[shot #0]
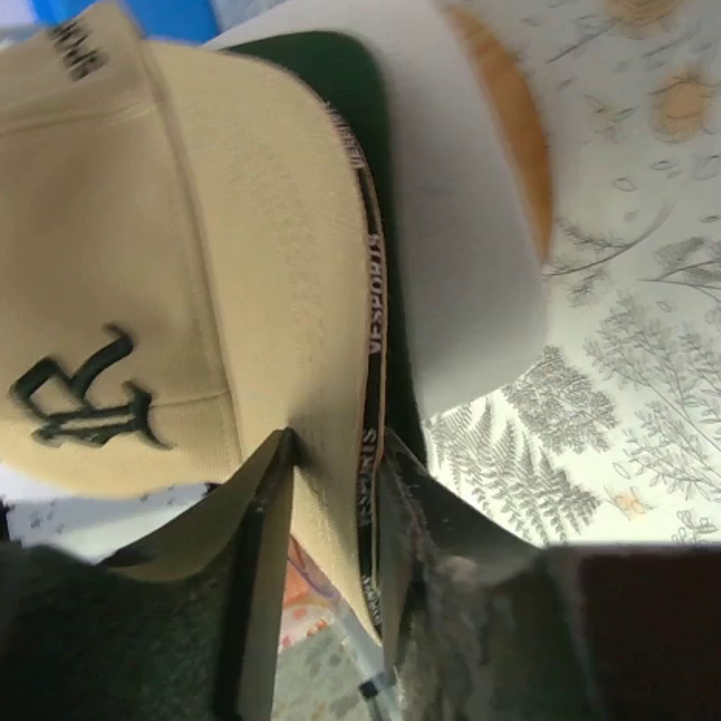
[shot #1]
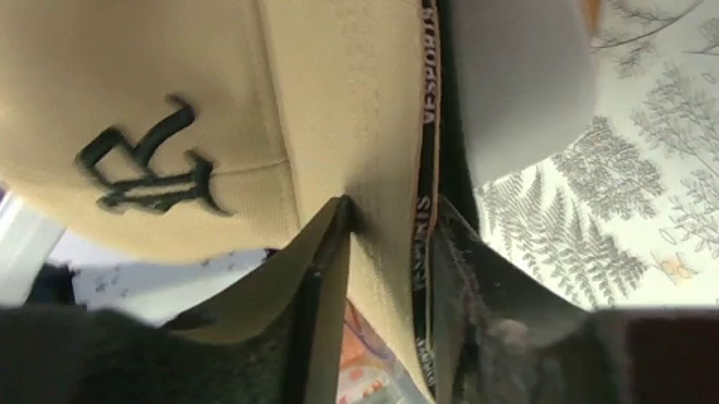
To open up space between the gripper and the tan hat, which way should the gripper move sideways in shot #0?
right
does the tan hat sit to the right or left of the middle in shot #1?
left
